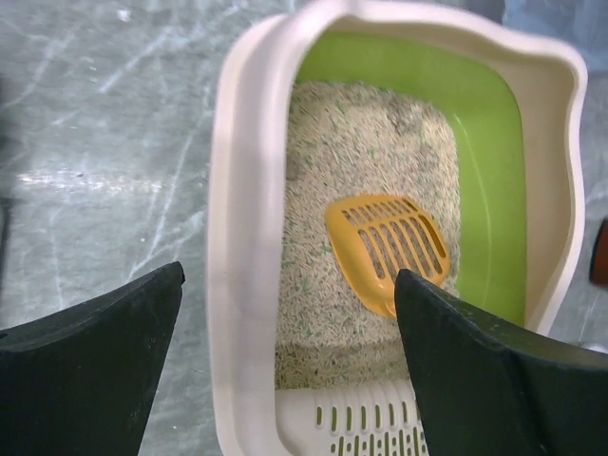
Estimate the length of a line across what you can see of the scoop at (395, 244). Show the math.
Physical size ≈ 9.5 cm
Edge pixels: (342, 271), (436, 224)
Size in the image = √((436 − 342)² + (271 − 224)²) = 105 px
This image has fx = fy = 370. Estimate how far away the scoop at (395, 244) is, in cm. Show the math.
Distance from the camera = focal length × physical size ÷ size in the image = 370 × 9.5 ÷ 105 = 33.5 cm
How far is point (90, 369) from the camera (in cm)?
8.6
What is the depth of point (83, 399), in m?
0.083
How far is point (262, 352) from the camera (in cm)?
22.5
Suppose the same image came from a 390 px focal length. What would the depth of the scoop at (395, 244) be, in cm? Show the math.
Distance from the camera = focal length × physical size ÷ size in the image = 390 × 9.5 ÷ 105 = 35.3 cm
